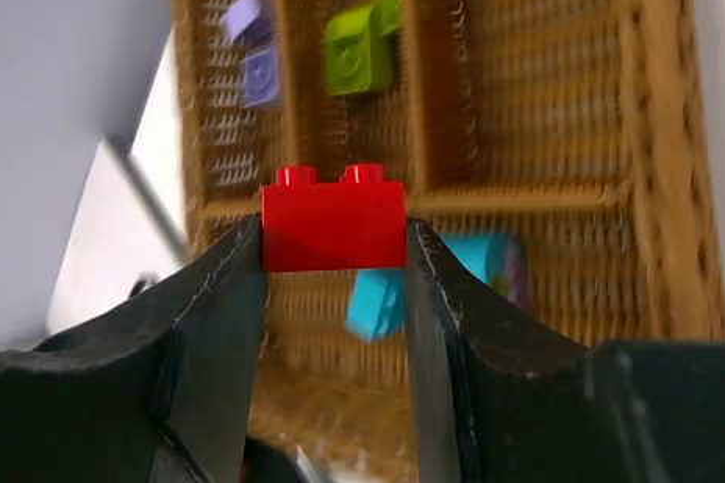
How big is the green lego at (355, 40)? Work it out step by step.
Physical size ≈ 4.4 cm
Edges: (353, 9), (361, 92)
Size in the image = √((361 − 353)² + (92 − 9)²) = 83 px
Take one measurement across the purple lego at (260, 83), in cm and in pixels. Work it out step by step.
Physical size ≈ 3.7 cm
Edges: (260, 47), (260, 105)
Size in the image = 105 − 47 = 58 px
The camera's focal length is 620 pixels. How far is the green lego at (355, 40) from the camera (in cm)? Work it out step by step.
Depth = focal length × physical size ÷ size in the image = 620 × 4.4 ÷ 83 = 32.9 cm
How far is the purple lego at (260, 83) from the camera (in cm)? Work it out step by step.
Depth = focal length × physical size ÷ size in the image = 620 × 3.7 ÷ 58 = 39.6 cm
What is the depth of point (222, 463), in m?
0.10
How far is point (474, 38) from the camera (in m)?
0.29
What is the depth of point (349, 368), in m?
0.36
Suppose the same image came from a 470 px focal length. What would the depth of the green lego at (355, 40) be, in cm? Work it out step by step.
Depth = focal length × physical size ÷ size in the image = 470 × 4.4 ÷ 83 = 24.9 cm
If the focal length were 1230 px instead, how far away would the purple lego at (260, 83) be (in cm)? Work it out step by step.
Depth = focal length × physical size ÷ size in the image = 1230 × 3.7 ÷ 58 = 78.5 cm
